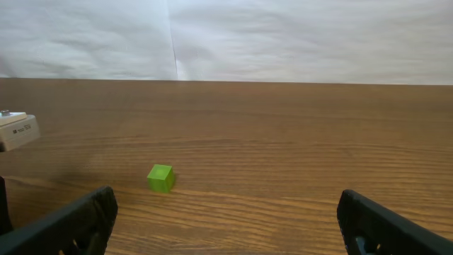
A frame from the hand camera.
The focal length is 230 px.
The TCP must translate sideways to align with the small green cube, by 91 mm to the left.
Projected onto the approach axis, the distance from the fingertips to the small green cube comes to 172 mm.
